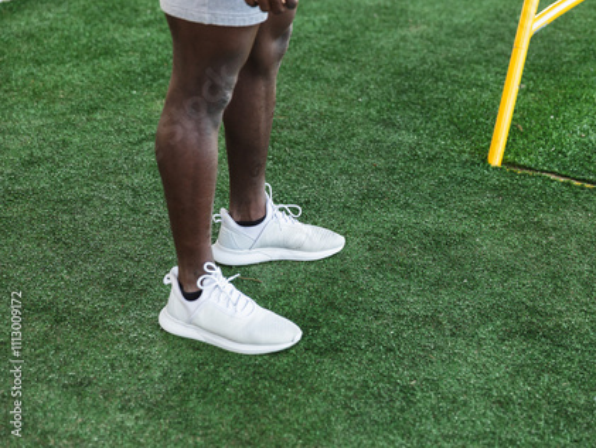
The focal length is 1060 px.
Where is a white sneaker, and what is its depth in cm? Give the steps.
Pixel: (225, 316)
Endpoints: (170, 298), (298, 340)
Span in the image = √((298 − 170)² + (340 − 298)²) = 135 px
Actual span ≈ 26.1 cm
Depth = focal length × actual span / span in the image = 1060 × 26.1 / 135 = 204.9 cm
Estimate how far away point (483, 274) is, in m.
2.316
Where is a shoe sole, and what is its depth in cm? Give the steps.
Pixel: (218, 339)
Endpoints: (160, 325), (296, 343)
Span in the image = √((296 − 160)² + (343 − 325)²) = 137 px
Actual span ≈ 26.9 cm
Depth = focal length × actual span / span in the image = 1060 × 26.9 / 137 = 208.1 cm
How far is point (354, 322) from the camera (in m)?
2.148
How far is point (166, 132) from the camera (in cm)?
192.8
